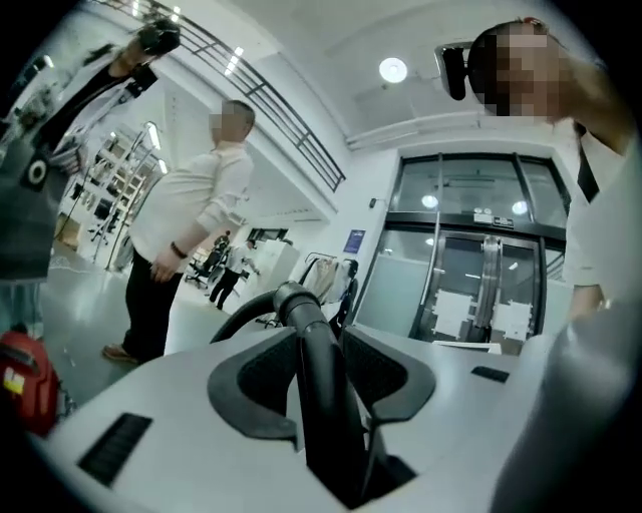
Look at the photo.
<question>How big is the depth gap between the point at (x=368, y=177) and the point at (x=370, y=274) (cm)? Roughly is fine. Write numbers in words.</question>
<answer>fifty-one centimetres</answer>
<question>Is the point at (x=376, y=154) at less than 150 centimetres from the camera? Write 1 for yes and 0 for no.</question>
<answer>0</answer>
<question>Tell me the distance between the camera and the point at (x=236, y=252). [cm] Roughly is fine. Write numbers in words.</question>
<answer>two hundred sixty-five centimetres</answer>
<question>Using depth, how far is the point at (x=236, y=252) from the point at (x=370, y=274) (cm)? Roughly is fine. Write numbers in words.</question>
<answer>two hundred forty-eight centimetres</answer>
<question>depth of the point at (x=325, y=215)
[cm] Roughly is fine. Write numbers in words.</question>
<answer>three hundred seven centimetres</answer>
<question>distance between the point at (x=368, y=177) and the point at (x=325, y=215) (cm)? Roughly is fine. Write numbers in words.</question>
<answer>one hundred thirty-one centimetres</answer>
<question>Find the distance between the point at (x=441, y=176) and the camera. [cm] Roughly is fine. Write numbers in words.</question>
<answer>two hundred twenty-seven centimetres</answer>
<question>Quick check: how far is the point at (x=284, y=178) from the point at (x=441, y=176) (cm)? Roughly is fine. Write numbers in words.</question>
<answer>two hundred ninety-five centimetres</answer>
